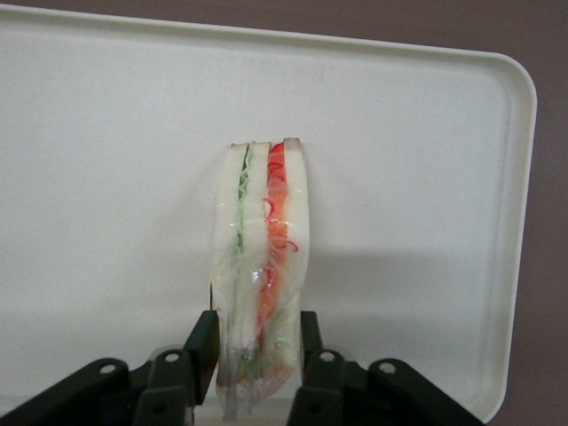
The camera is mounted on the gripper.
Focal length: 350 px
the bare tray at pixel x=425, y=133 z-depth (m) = 0.237
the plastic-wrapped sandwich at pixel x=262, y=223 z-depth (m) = 0.157
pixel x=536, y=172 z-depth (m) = 0.245
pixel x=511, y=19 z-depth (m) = 0.236
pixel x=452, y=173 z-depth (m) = 0.240
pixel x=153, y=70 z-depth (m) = 0.221
